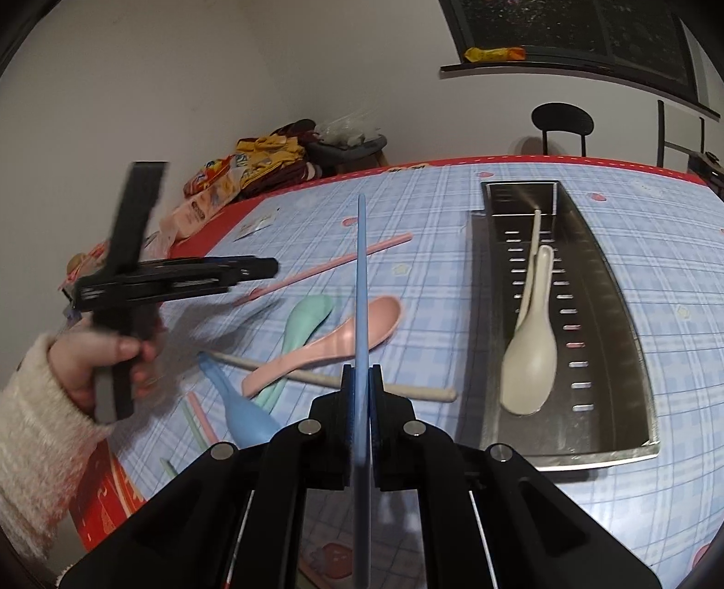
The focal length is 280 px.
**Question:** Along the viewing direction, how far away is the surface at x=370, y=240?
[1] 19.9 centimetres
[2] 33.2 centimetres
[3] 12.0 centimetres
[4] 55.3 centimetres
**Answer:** [2] 33.2 centimetres

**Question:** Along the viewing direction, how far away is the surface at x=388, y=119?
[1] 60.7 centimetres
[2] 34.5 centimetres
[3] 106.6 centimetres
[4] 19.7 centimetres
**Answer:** [3] 106.6 centimetres

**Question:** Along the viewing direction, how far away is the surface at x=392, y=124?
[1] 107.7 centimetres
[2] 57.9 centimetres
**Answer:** [1] 107.7 centimetres

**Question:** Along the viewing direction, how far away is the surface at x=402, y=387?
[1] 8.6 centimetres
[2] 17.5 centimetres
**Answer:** [2] 17.5 centimetres

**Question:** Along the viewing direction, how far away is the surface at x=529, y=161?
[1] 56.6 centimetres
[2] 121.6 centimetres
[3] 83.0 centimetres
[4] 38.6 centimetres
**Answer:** [4] 38.6 centimetres

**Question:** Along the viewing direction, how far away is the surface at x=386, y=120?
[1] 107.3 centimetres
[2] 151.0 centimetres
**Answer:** [1] 107.3 centimetres

